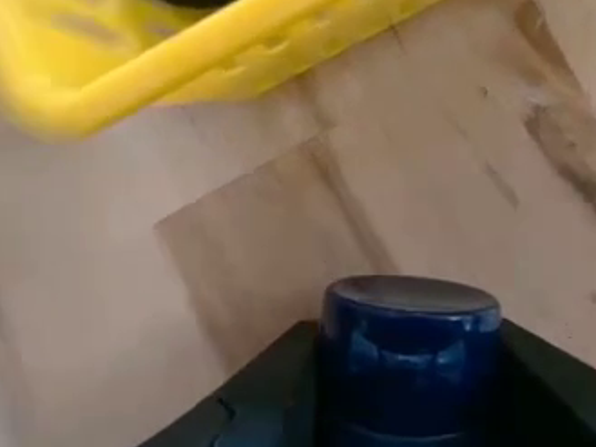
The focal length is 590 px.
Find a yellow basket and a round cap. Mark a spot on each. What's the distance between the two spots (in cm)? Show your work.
Yellow basket: at (96, 51), depth ~ 8.1 cm
Round cap: at (406, 326), depth ~ 8.1 cm
Difference in the image plane ~ 5.7 cm
Depth difference = 8.1 - 8.1 = 0.0 cm
Total distance = sqrt(difference in the image plane**2 + depth difference**2) = sqrt(5.7**2 + 0.0**2) = 5.7 cm
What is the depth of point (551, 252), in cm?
11.2
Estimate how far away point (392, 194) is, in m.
0.12
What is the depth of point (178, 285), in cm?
12.1
